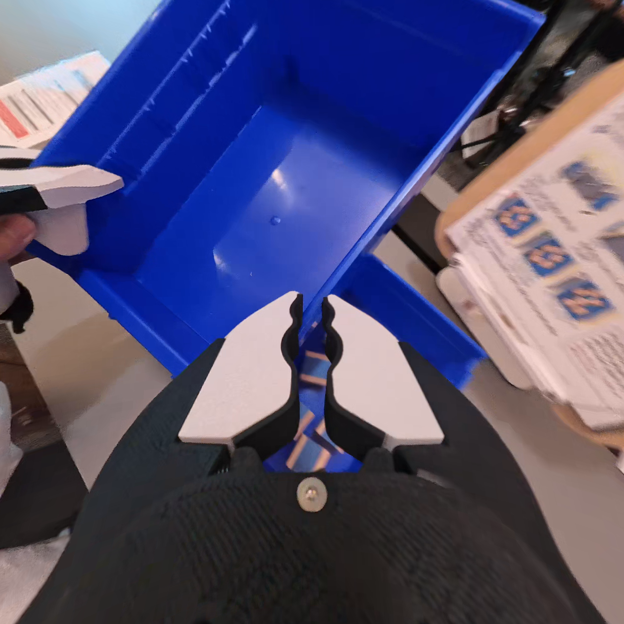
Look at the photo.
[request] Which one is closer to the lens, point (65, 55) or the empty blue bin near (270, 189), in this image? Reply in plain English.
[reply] Of the empty blue bin near (270, 189) and point (65, 55), the one nearer the lens is the empty blue bin near (270, 189).
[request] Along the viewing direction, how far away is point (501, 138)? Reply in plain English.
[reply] The range from the camera to point (501, 138) is 1.186 metres.
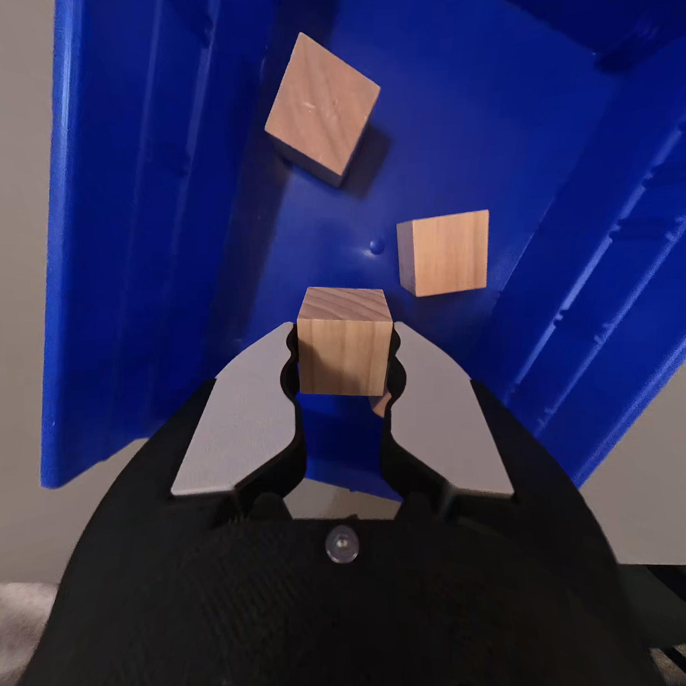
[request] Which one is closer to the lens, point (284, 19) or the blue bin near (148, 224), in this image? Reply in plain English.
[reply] Of the blue bin near (148, 224) and point (284, 19), the one nearer the lens is the blue bin near (148, 224).
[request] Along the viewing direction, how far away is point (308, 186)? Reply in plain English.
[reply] The range from the camera to point (308, 186) is 0.171 metres.
